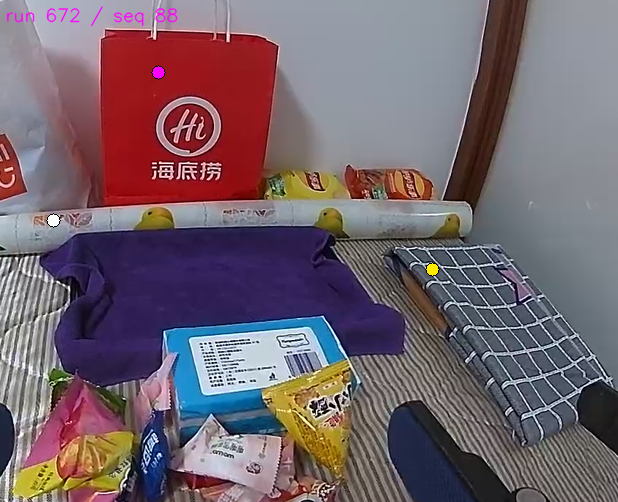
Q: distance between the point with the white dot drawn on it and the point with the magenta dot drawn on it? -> 23.0 centimeters
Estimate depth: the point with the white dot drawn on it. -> 49.3 centimeters
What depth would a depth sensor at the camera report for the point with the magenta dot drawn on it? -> 50.3 centimeters
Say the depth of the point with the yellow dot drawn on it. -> 60.8 centimeters
